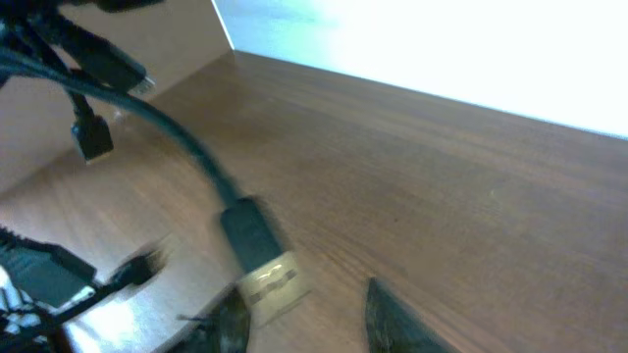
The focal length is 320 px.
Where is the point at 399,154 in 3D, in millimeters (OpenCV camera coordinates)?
(155, -37, 556)

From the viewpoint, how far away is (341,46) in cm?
74.0

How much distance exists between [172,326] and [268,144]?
0.369 m

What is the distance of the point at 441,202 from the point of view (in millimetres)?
469

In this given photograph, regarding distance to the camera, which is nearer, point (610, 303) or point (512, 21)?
point (610, 303)

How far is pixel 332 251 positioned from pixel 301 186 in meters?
0.143

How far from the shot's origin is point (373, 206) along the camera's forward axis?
0.493 meters

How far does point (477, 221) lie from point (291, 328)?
28.6cm

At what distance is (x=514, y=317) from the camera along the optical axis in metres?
0.346

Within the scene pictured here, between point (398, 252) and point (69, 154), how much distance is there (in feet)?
2.808

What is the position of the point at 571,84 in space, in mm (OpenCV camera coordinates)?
(398, -139, 481)

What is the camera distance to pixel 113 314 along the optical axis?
1.513 ft

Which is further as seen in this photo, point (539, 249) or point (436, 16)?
point (436, 16)

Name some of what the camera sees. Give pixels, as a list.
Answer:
- metal-tipped plug [260,264]

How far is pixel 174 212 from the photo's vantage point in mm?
581

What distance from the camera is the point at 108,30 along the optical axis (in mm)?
791

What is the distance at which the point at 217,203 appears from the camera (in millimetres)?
572
